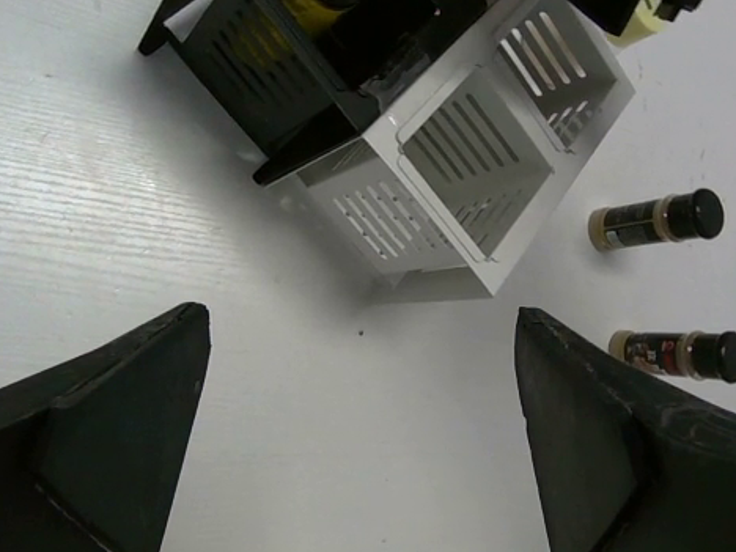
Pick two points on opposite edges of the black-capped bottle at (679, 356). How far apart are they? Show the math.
Physical size ~ 3.4 cm
Opposite edges: (679, 333), (679, 375)
Apparent size = 375 - 333 = 42 px
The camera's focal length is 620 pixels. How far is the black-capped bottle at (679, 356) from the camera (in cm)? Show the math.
Depth = focal length * physical size / apparent size = 620 * 3.4 / 42 = 50.2 cm
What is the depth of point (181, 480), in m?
0.351
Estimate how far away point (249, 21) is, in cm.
29.7
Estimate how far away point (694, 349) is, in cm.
48.8
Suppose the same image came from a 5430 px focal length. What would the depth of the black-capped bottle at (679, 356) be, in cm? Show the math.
Depth = focal length * physical size / apparent size = 5430 * 3.4 / 42 = 439.6 cm
